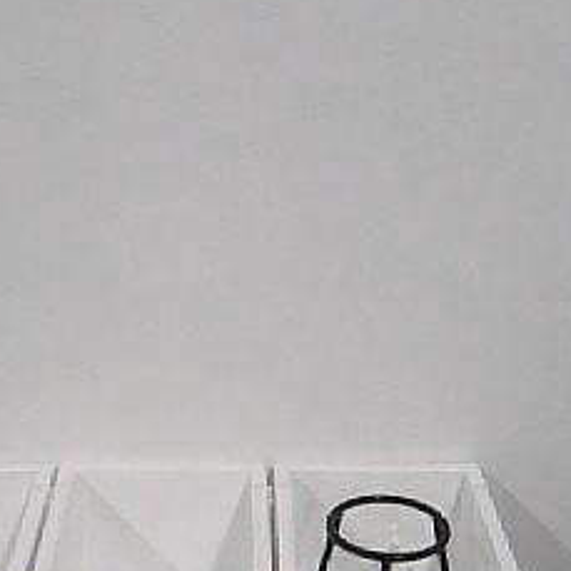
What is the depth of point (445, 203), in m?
0.836
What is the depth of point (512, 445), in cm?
90.8
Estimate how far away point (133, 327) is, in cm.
87.5
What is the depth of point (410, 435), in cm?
90.6
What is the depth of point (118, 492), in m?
0.914
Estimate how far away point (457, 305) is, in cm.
86.4
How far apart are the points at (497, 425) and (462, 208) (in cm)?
16.4
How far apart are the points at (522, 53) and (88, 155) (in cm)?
29.3
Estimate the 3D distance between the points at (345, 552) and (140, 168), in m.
0.320
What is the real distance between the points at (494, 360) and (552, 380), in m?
0.046
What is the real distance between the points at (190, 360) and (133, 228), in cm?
10.4
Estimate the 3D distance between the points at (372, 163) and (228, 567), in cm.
32.1
